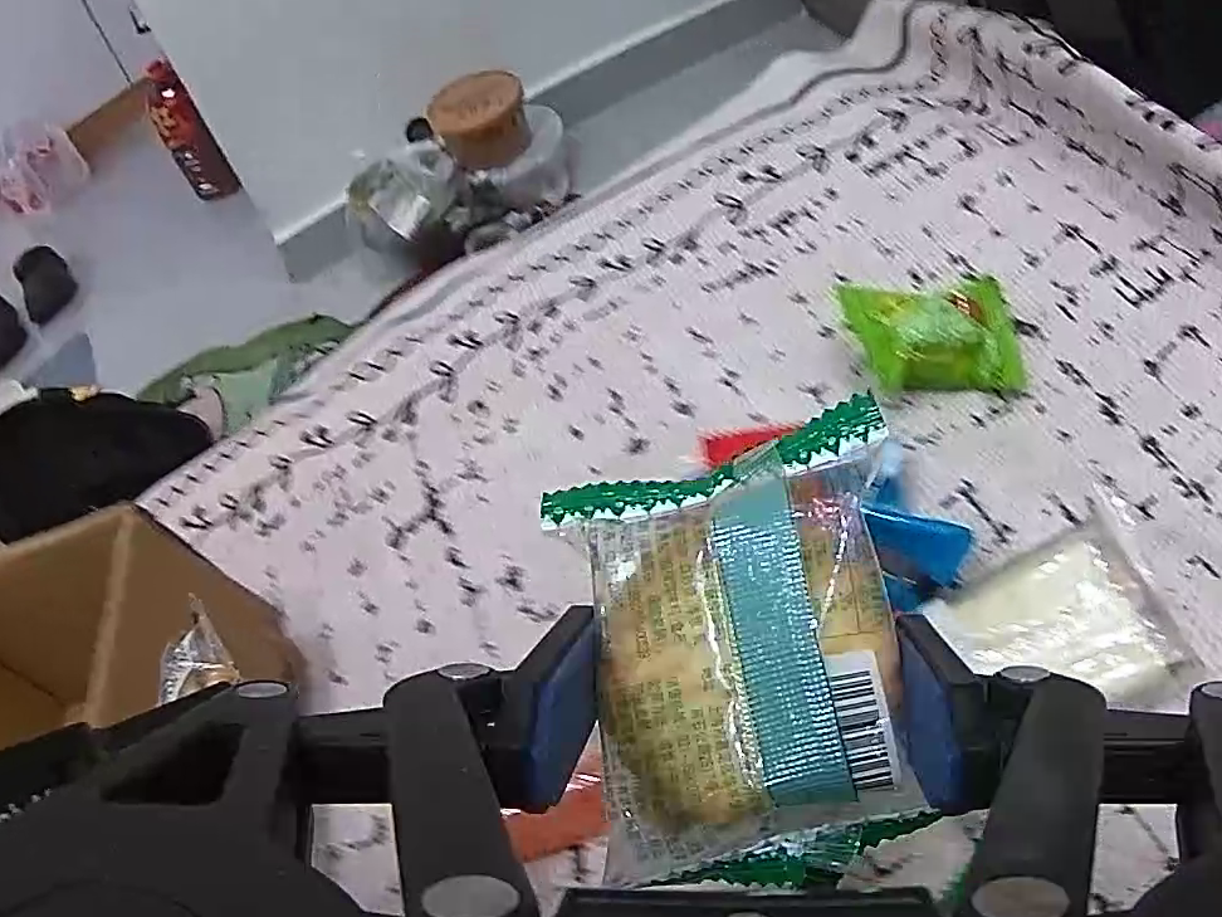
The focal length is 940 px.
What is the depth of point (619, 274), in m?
0.382
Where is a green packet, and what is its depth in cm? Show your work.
Pixel: (920, 339)
Edges: (928, 293), (934, 389)
Size in pixels = √((934 − 928)² + (389 − 293)²) = 96 px
Real size ≈ 3.2 cm
Distance = focal length × real size ÷ size in pixels = 940 × 3.2 ÷ 96 = 31.3 cm
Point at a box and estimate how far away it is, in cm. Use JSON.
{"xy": [13, 644], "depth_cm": 27.9}
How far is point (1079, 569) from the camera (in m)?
0.234
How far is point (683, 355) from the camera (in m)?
0.341
